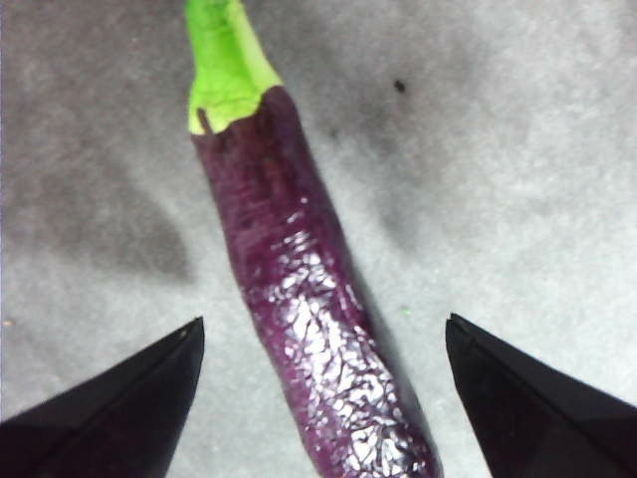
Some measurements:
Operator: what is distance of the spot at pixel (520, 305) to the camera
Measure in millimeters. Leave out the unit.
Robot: 173
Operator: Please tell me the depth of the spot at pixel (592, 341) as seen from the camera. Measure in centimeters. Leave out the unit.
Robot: 18.4
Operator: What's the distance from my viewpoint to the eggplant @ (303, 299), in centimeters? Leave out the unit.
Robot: 12.5
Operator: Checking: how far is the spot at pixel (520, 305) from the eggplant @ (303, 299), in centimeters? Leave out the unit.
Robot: 9.4
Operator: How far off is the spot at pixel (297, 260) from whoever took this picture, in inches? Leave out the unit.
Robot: 4.8
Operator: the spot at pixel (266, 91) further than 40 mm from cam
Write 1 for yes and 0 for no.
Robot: 1
